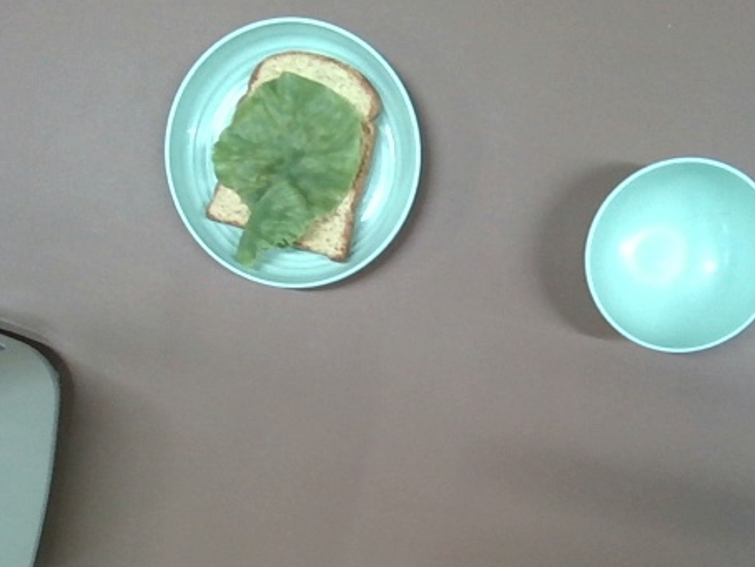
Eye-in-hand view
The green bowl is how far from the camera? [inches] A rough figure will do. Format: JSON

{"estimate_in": 19}

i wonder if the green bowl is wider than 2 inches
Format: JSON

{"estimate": true}

